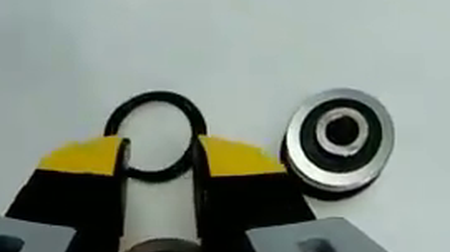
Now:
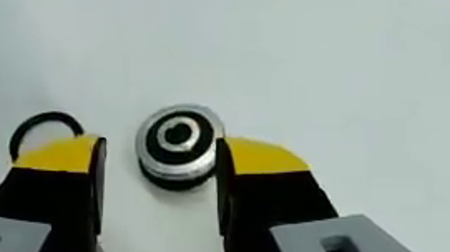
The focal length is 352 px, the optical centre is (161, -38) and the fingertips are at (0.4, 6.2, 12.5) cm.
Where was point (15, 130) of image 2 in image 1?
[116, 108]
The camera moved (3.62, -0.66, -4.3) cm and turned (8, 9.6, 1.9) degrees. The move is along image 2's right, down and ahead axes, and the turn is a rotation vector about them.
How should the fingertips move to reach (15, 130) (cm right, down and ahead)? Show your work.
Match in image 1: (116, 108)
Lens distortion: too large to triangulate
Depth by eye ≈ 18.4 cm
Right of the camera ≈ -8.9 cm
Down from the camera ≈ 10.2 cm
From the fingertips = (right, down, depth) − fingertips = (-8.9, 10.2, 18.4) − (0.4, 6.2, 12.5) = (-9.3, 4.0, 5.9) cm
Between the fingers? no
